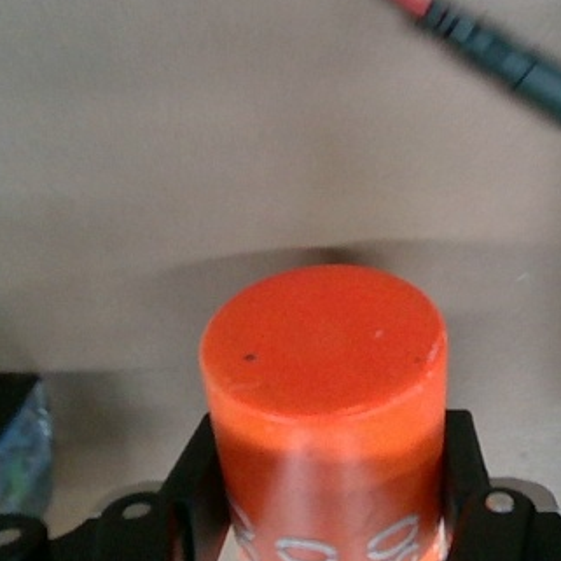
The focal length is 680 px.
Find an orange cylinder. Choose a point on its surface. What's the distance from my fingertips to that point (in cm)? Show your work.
Where the fingertips would meet: pixel (338, 447), depth ≈ 16.4 cm
Orange cylinder: pixel (324, 359), depth ≈ 12.8 cm
Ahead = object depth - fingertip depth = 12.8 - 16.4 = -3.6 cm
Right of the fingertips ≈ 0.0 cm
Down from the fingertips ≈ -3.1 cm
Straight-line distance = √(ahead² + right² + down²) = √((-3.6)² + 0.0² + (-3.1)²) = 4.8 cm
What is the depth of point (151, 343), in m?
0.167
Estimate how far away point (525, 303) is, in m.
0.172
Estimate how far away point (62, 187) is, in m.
0.148
